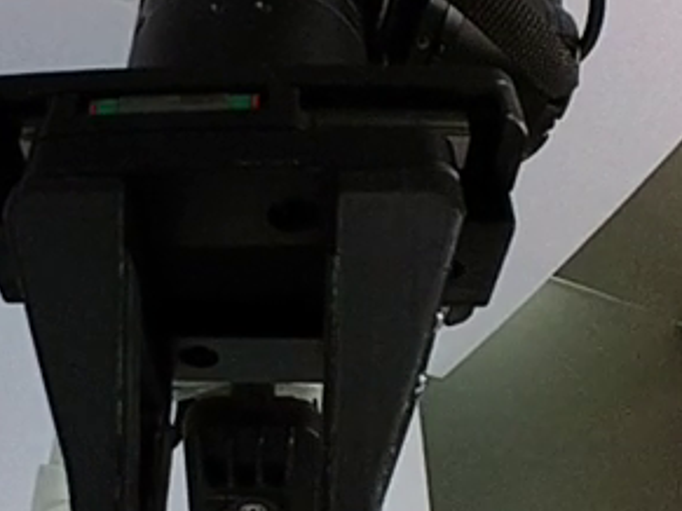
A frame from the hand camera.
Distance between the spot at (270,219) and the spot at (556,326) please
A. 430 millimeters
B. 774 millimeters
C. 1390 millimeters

C. 1390 millimeters

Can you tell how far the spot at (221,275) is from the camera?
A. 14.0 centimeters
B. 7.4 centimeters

A. 14.0 centimeters

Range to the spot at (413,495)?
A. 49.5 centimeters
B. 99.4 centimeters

B. 99.4 centimeters

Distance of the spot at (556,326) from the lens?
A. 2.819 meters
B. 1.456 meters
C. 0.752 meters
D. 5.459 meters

B. 1.456 meters

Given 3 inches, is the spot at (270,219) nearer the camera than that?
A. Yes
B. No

B. No

